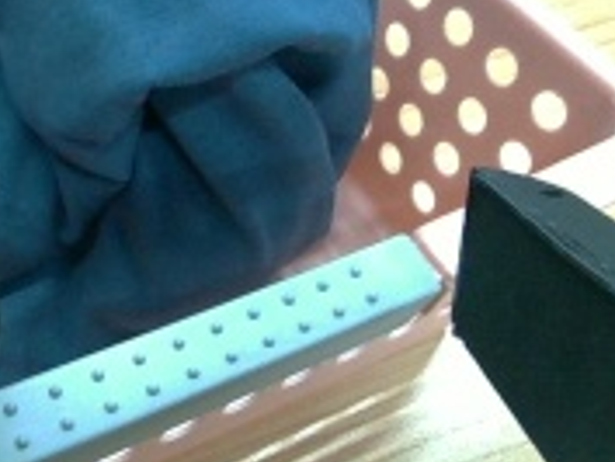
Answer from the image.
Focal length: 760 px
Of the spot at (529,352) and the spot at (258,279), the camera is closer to the spot at (529,352).
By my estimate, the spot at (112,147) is 15 cm from the camera.
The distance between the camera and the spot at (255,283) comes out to 18 cm.
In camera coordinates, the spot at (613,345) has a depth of 8 cm.
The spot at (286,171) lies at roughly 17 cm from the camera.
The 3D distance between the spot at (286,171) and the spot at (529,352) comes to 8 cm.
